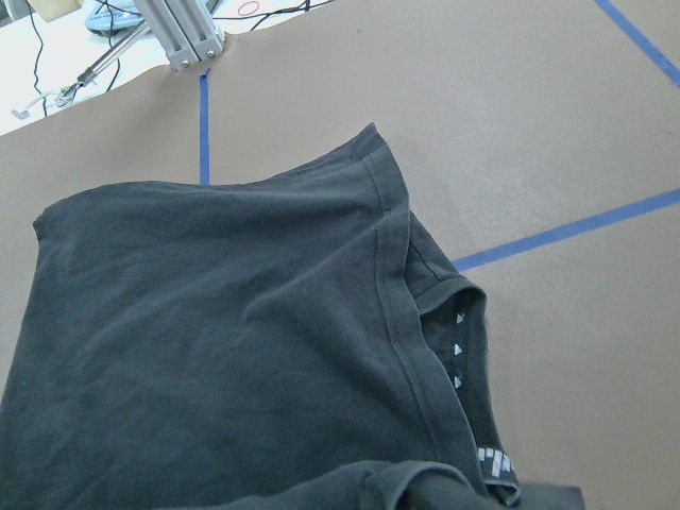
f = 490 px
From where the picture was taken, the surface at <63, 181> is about 21.0 inches away.
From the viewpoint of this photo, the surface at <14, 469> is 13.4 inches away.
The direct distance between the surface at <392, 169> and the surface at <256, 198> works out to 4.3 inches.
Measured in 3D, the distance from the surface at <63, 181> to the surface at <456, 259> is 17.1 inches.
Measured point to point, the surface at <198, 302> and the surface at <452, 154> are 9.1 inches apart.
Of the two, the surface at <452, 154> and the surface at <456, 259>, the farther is the surface at <452, 154>.
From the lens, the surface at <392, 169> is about 14.6 inches away.
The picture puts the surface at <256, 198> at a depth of 15.5 inches.
